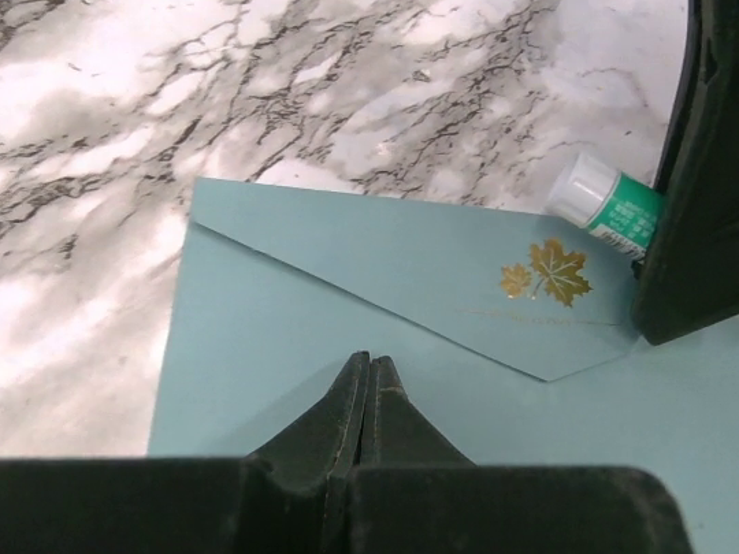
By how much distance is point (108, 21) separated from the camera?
0.194m

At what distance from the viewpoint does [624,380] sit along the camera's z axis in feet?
0.533

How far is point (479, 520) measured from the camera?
0.030 meters

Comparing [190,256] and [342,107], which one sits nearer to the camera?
[190,256]

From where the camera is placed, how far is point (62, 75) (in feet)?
0.599

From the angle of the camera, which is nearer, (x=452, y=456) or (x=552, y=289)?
(x=452, y=456)

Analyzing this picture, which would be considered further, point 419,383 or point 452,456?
point 419,383

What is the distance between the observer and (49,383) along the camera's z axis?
14.4cm

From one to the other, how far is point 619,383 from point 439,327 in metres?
0.059

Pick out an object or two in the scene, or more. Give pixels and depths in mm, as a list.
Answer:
- glue stick [606,205]: 145 mm

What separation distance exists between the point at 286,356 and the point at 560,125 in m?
0.133

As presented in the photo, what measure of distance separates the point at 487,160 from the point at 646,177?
0.203 feet

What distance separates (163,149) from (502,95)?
0.123 metres

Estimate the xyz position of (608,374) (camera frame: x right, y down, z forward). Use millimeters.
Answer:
(75, 30, 163)

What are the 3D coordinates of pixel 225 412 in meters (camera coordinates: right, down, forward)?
(-0.039, 0.037, 0.146)

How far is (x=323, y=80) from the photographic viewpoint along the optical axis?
0.195 metres

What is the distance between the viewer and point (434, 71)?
0.667ft

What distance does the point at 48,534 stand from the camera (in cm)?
3.1
